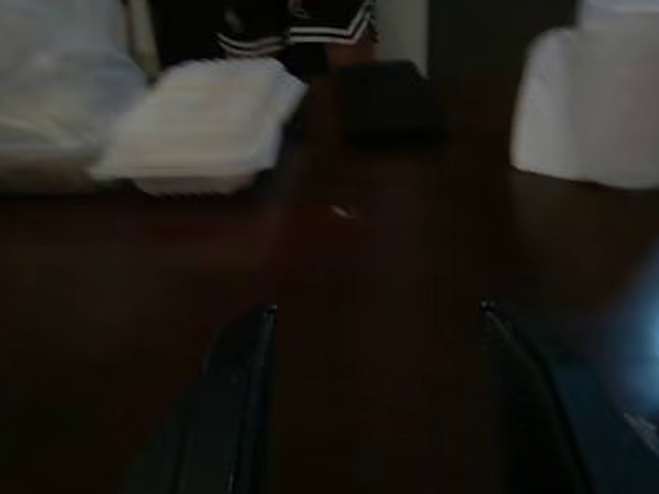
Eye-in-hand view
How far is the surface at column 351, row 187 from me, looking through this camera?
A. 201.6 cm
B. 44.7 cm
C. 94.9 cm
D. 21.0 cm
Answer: B. 44.7 cm
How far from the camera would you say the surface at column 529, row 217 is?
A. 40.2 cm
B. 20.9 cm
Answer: A. 40.2 cm
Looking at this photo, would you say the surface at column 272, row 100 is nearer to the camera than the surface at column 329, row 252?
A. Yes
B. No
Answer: B. No
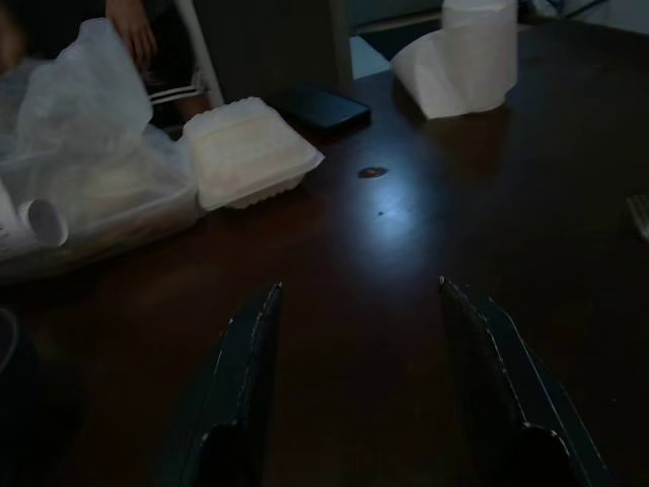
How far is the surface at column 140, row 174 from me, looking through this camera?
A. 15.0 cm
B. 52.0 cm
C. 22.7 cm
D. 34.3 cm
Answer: D. 34.3 cm
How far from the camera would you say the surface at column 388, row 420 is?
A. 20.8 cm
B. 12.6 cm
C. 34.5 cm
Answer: A. 20.8 cm
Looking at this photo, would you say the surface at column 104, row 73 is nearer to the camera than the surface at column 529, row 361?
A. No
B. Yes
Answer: A. No
